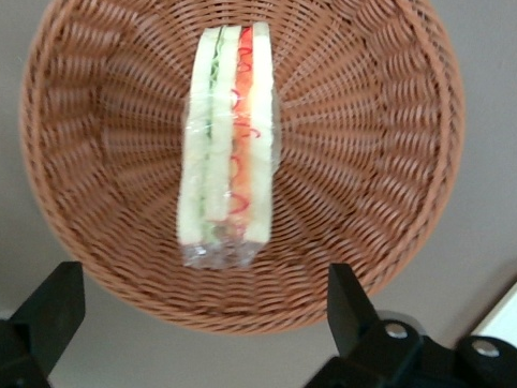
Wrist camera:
sandwich in frame:
Yes.
basket (x, y):
<366, 14>
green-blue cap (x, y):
No green-blue cap in view.
